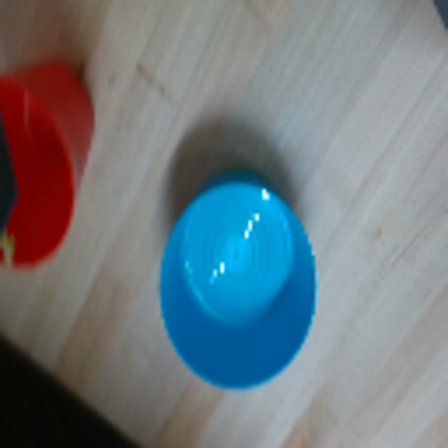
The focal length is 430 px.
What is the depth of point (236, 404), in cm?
41.0
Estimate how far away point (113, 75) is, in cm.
33.9
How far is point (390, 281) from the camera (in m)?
0.366
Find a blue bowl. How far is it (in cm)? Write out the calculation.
Pixel: (239, 285)
Endpoints: (162, 280), (313, 280)
Apparent size = 313 - 162 = 151 px
True size: about 11.9 cm
Depth = focal length * true size / apparent size = 430 * 11.9 / 151 = 33.9 cm
